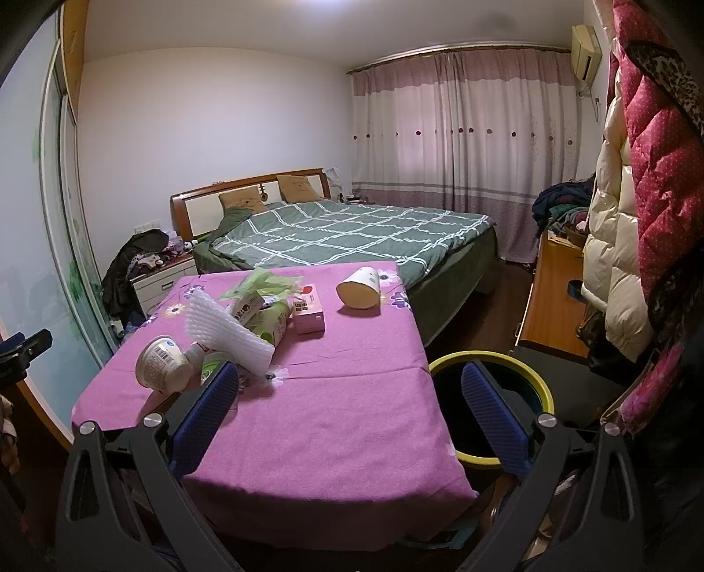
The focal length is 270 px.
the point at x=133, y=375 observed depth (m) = 0.3
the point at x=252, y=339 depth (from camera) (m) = 0.3
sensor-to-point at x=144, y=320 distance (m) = 1.7
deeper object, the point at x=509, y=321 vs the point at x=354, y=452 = point at x=509, y=321
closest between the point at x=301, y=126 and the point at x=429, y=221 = point at x=429, y=221
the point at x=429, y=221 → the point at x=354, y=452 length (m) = 1.9
